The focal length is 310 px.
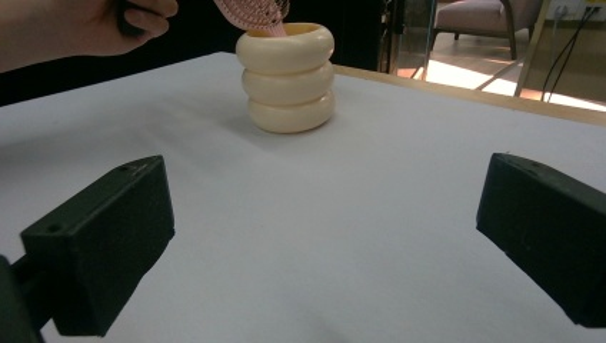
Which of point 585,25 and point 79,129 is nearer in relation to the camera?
point 79,129

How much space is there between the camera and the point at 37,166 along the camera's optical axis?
0.323 m

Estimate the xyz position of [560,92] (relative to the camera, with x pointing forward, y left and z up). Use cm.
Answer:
(122.2, -102.5, 31.4)

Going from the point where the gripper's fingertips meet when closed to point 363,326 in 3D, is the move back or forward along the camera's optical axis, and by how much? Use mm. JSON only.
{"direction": "forward", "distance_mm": 44}

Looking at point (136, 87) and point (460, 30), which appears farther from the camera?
point (460, 30)

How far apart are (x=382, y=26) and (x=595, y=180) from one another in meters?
1.469

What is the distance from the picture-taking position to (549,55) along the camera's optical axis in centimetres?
120.3

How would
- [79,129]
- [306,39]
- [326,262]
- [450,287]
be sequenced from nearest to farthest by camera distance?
[450,287] < [326,262] < [306,39] < [79,129]

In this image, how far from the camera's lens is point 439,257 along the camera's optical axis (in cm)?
18.7

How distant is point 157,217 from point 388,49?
1697 mm

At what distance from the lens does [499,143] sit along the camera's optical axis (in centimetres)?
29.1

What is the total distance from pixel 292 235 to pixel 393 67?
165.2cm

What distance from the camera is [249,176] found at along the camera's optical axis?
0.915 feet

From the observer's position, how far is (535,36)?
4.014ft

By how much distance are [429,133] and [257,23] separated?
21.1cm

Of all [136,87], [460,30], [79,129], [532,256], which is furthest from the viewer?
[460,30]

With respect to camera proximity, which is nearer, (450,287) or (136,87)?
(450,287)

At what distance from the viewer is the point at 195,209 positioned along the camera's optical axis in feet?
0.805

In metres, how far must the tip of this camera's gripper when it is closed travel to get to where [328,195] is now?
0.136

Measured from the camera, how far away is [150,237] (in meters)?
0.079

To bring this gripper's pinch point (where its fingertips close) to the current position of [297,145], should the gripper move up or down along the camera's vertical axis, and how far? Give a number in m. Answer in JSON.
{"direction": "up", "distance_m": 0.034}

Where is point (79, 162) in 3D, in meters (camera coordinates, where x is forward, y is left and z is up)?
(0.325, 0.235, 0.010)

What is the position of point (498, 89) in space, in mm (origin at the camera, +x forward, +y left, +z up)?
(2186, -1387, 582)

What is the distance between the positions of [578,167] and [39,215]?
0.441 meters

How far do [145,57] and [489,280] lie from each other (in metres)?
0.975

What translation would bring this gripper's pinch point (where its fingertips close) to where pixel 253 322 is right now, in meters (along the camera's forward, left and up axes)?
(0.051, 0.034, -0.073)

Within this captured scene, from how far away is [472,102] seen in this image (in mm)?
375
